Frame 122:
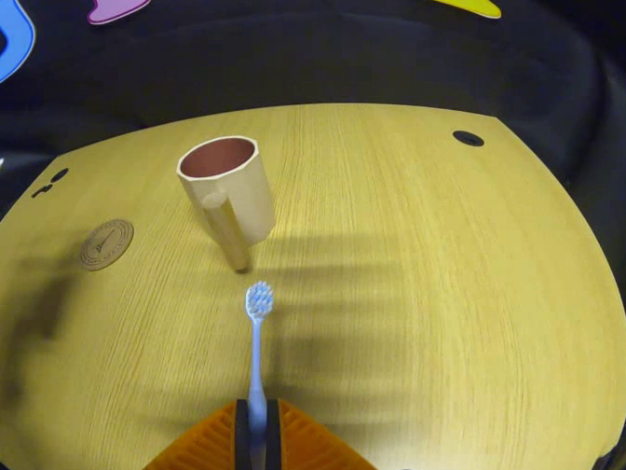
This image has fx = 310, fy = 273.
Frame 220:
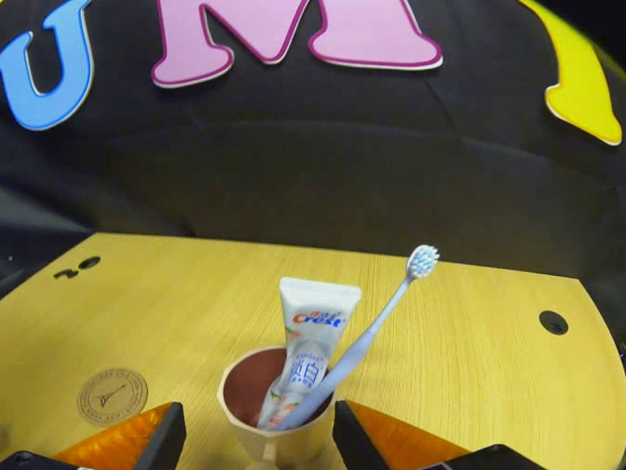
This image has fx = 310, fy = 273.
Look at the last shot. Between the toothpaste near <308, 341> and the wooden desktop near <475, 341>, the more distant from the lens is the wooden desktop.
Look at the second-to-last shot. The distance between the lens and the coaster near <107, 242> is 0.33 m.
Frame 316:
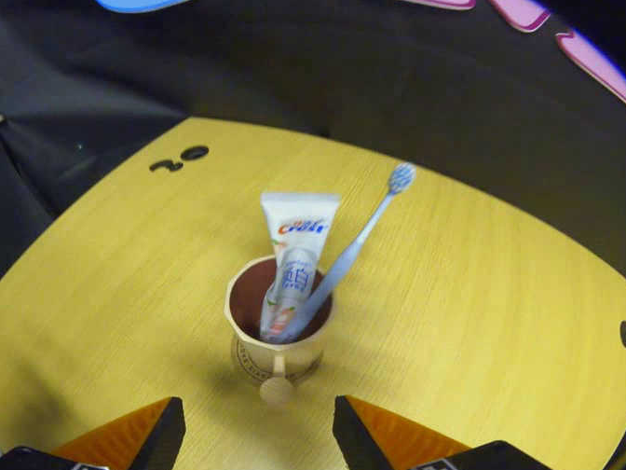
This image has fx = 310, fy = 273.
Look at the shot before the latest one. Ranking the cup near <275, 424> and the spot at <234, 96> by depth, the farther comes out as the spot at <234, 96>.
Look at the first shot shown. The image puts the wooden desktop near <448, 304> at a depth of 0.25 m.
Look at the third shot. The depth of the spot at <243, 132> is 0.55 m.
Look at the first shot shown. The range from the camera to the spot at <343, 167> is 0.39 m.
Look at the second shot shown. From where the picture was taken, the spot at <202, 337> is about 0.31 m away.
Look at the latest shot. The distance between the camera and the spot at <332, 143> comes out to 0.52 m.
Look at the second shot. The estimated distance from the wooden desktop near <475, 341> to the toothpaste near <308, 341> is 0.25 m.
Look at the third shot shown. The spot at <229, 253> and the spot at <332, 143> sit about 0.30 m from each other.
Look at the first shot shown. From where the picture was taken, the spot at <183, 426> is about 0.17 m away.
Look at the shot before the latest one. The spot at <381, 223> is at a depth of 0.44 m.
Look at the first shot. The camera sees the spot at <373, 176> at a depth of 0.38 m.
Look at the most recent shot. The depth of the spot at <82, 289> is 0.31 m.
